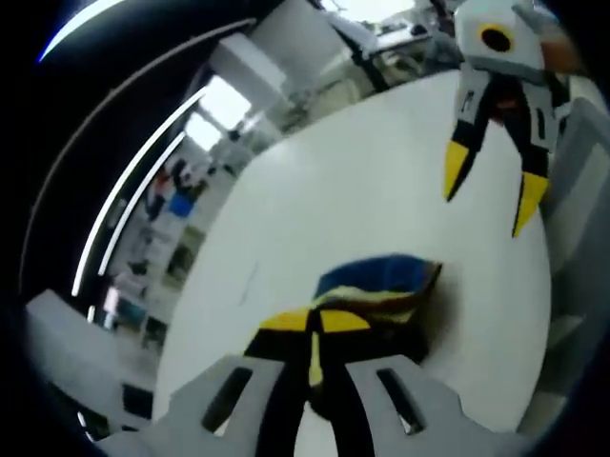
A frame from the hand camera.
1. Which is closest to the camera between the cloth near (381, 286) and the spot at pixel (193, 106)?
The cloth near (381, 286).
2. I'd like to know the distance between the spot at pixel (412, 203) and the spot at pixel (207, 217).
Approximately 2.3m.
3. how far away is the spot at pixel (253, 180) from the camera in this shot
Approximately 0.9m.
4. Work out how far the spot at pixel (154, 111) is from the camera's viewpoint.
Approximately 3.0m.
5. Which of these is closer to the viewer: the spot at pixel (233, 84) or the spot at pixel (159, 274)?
The spot at pixel (159, 274).
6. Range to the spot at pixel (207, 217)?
Approximately 2.1m.
